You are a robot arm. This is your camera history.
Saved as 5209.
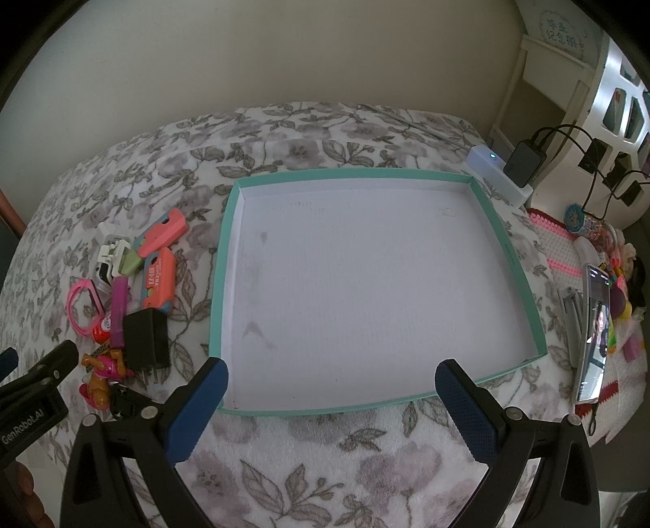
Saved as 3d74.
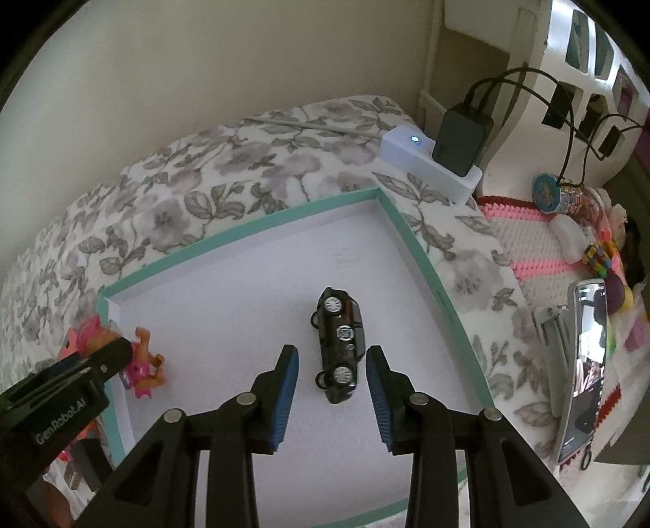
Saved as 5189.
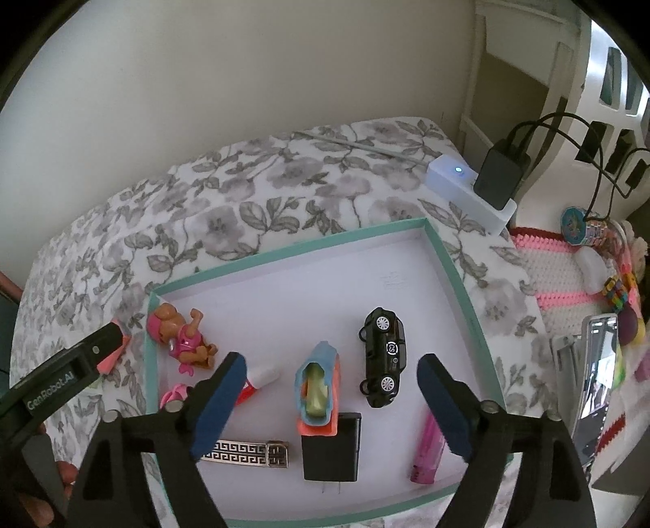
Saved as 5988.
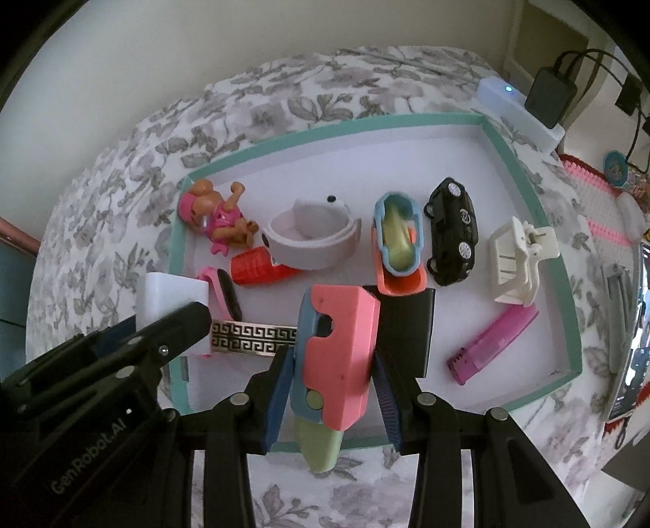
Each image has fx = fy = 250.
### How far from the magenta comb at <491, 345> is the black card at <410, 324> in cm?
6.4 cm.

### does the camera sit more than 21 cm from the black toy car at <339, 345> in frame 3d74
No.

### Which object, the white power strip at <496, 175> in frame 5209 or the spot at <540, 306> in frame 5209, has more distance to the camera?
The white power strip at <496, 175> in frame 5209.

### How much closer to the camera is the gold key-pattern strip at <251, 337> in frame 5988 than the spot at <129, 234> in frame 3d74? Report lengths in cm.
8.5 cm.

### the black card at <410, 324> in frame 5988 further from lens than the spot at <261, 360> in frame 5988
No.

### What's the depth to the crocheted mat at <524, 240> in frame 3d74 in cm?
22.7 cm.

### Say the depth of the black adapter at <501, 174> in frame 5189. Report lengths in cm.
18.4 cm.

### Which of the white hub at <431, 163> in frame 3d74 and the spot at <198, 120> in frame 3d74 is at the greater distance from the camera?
The spot at <198, 120> in frame 3d74.

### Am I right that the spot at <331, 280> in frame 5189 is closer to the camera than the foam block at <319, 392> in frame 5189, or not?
No.

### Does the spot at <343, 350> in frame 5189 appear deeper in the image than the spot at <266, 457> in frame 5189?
Yes.

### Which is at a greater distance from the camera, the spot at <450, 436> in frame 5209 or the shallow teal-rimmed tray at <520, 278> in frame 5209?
The shallow teal-rimmed tray at <520, 278> in frame 5209.

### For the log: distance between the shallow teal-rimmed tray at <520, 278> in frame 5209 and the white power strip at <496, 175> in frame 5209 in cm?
18.4 cm.

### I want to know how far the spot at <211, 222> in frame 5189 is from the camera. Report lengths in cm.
27.5 cm.

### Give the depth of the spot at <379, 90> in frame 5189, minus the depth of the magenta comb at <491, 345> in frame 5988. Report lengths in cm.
20.5 cm.

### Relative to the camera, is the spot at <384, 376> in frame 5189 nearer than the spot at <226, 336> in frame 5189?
Yes.

